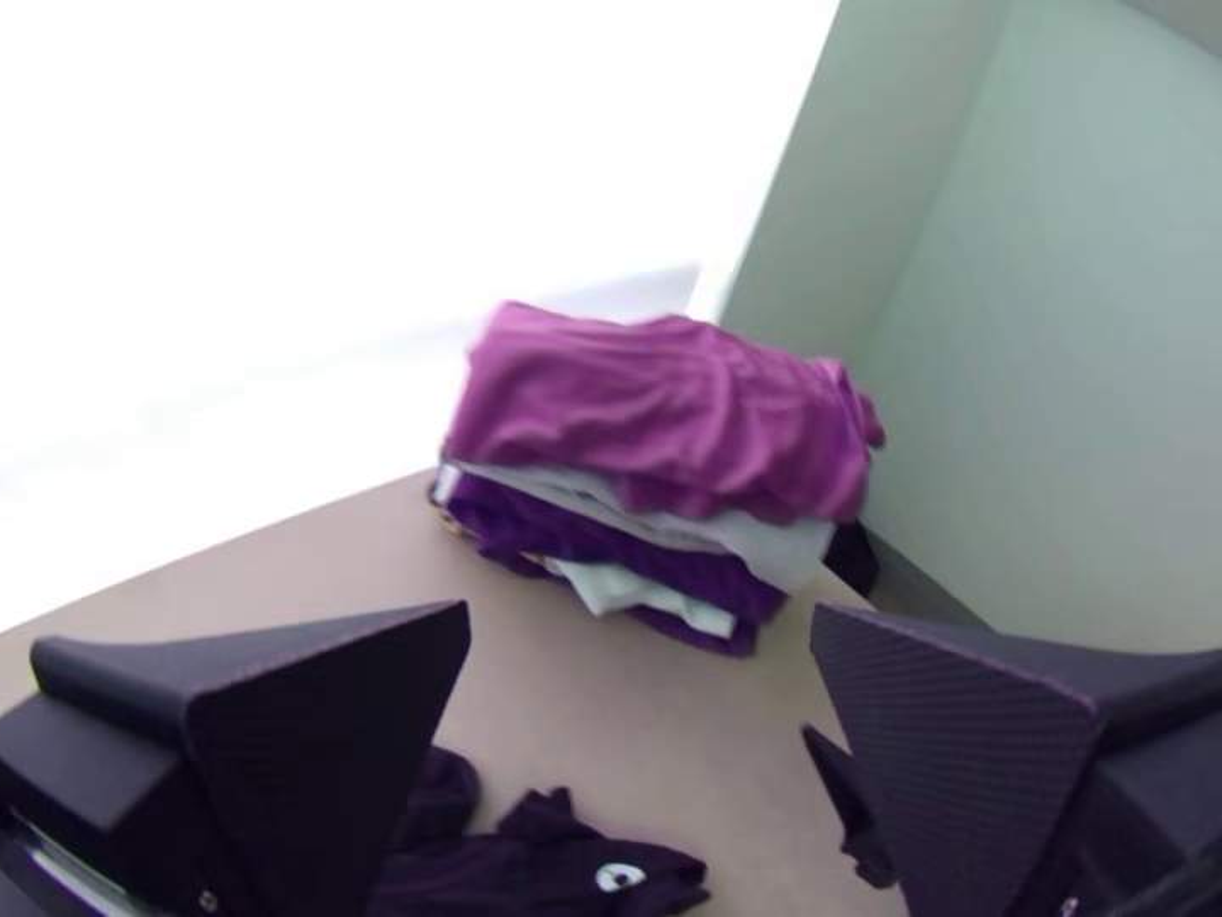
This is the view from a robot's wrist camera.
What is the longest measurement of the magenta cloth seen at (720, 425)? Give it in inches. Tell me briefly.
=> Measured end to end, the magenta cloth seen at (720, 425) is approximately 12.2 inches.
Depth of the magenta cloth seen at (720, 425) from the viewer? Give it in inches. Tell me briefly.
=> The estimated depth of the magenta cloth seen at (720, 425) from the camera is 16.4 inches.
